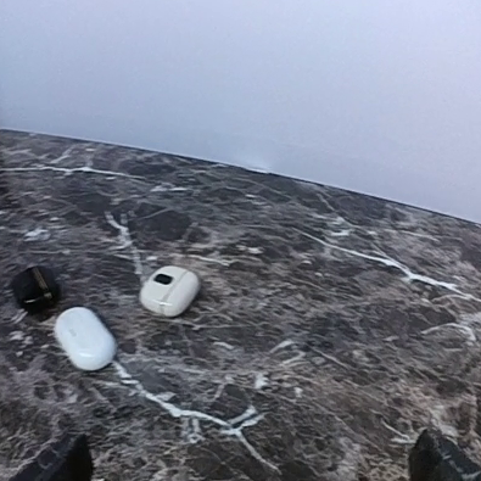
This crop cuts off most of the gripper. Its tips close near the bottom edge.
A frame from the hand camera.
The small white case at pixel [168, 292] lies to the gripper's left.
Laterally, the small black case at pixel [35, 286] lies away from the gripper tips by 202 millimetres left.
Only counting the approach direction, the small white case at pixel [168, 292] is forward of the fingertip plane by 246 millimetres.
